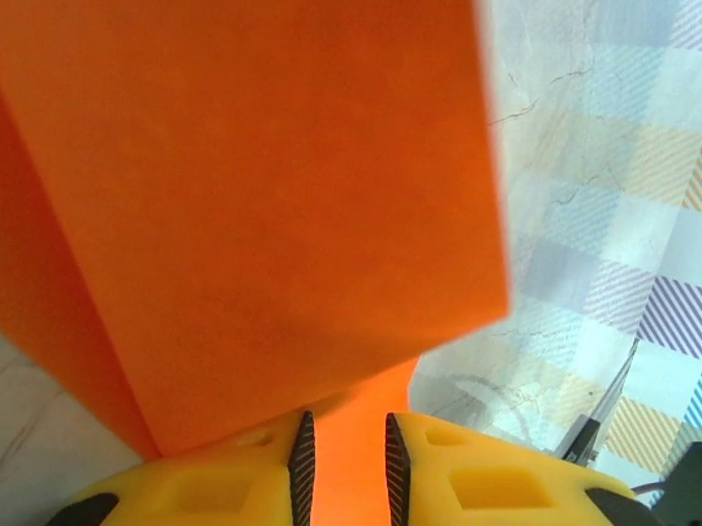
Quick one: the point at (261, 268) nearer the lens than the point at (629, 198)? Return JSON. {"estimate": true}
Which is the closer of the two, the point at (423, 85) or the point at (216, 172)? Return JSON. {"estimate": "point at (216, 172)"}
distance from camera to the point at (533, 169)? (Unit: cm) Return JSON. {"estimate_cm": 15.5}
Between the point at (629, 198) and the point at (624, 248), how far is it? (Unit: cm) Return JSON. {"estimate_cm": 5.4}
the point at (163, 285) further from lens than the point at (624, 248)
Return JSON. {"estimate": false}
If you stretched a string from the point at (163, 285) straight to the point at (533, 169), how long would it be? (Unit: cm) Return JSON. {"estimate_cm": 12.6}
